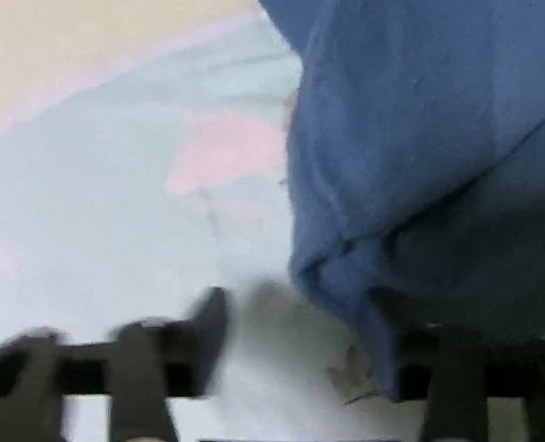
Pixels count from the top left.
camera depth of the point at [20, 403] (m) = 0.071
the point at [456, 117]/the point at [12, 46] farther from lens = point at [12, 46]
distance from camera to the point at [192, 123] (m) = 0.245
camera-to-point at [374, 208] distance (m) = 0.174
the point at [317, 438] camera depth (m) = 0.167
